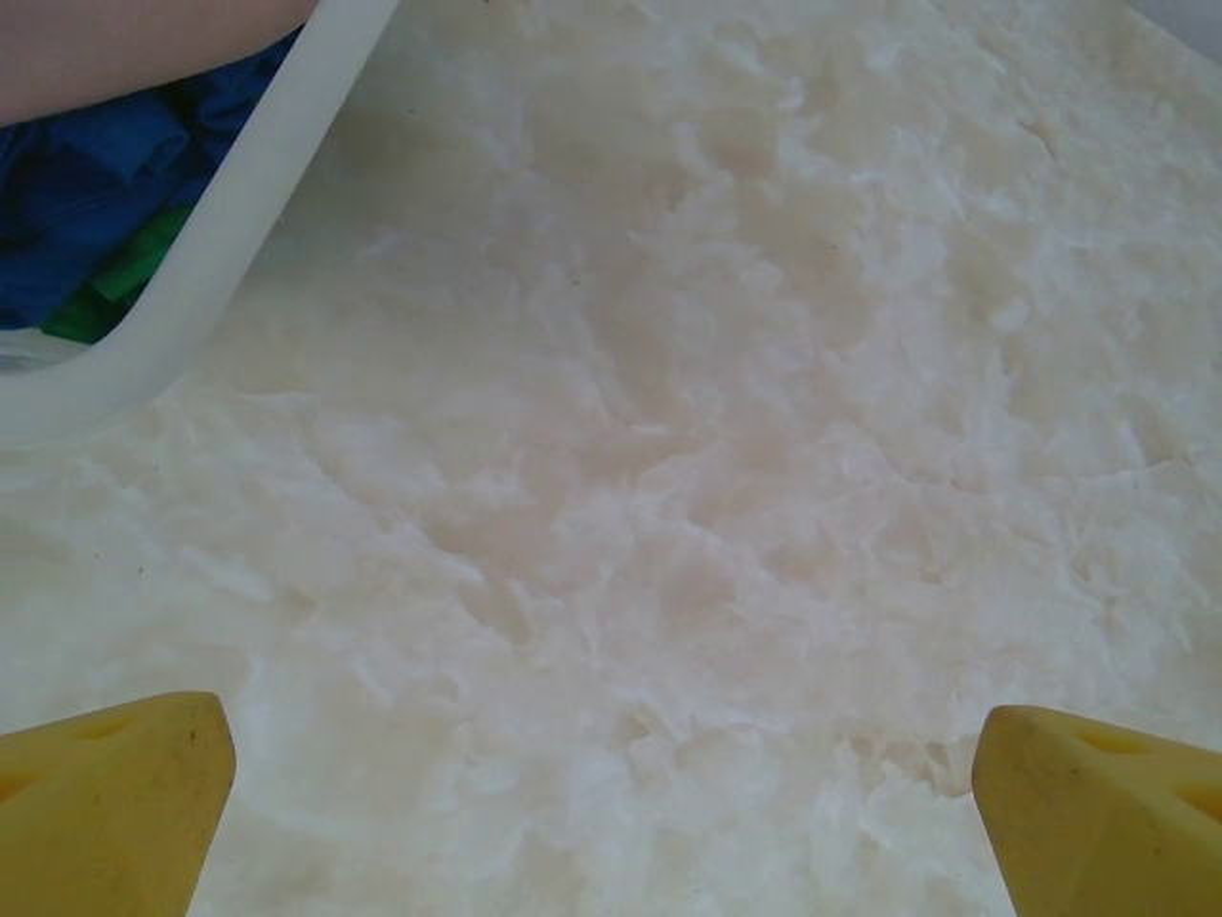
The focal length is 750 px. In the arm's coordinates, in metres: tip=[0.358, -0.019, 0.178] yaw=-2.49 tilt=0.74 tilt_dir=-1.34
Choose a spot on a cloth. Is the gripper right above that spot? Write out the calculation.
Cloth: pixel (90, 172)
Going straight down, the gripper lands at: (426, 666)
Offset right in the image ≈ -0.098 m
Offset up in the image ≈ 0.125 m
Image right, in the arm's axes = (cos(yaw), sin(yaw)) = (cos(-2.49), sin(-2.49)) = (-0.795, -0.606)
Image up, in the arm's axes = (-sin(yaw), cos(yaw)) = (0.606, -0.795)
Move = offset right × image right + offset up × image up = -0.098 × (-0.795, -0.606) + 0.125 × (0.606, -0.795) = (0.154, -0.040) m
Target = tip + move = (0.358, -0.019) + (0.154, -0.040) = (0.512, -0.059) m
Length of the move = √(0.154² + (-0.040)²) = 0.159 m
Lined up (within 0.02 m)? 0.159 ≥ 0.02, so no
